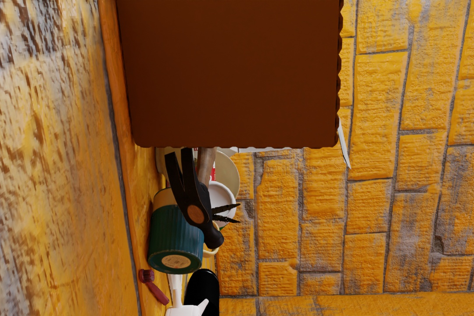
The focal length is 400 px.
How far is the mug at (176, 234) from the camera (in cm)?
60.5
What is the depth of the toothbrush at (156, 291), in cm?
59.1
